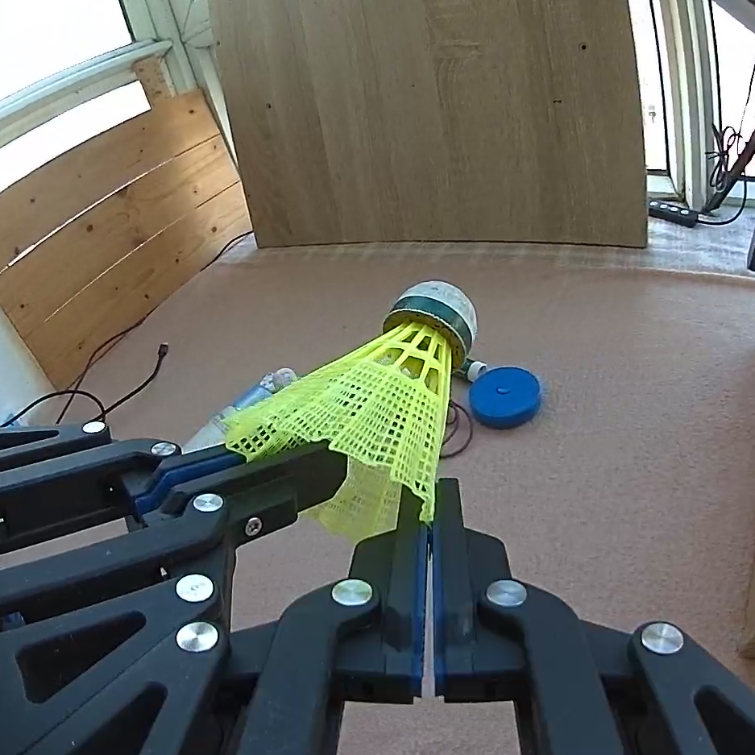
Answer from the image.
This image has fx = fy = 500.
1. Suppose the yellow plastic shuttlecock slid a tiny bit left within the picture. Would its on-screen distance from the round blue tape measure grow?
yes
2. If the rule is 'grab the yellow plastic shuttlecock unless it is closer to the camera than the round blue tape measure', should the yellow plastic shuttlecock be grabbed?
no
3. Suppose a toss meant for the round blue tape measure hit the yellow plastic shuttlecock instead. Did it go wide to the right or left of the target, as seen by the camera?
left
